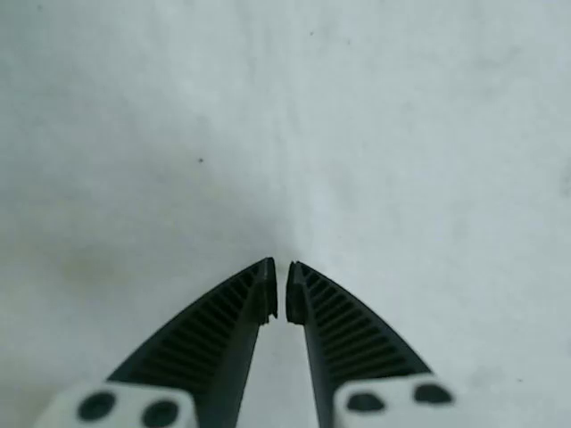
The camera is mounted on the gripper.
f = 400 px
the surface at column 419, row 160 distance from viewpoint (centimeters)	12
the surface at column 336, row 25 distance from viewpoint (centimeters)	11
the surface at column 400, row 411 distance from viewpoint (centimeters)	7
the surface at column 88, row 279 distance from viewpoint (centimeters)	13
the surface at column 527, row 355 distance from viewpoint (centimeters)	15
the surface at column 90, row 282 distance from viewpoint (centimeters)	13
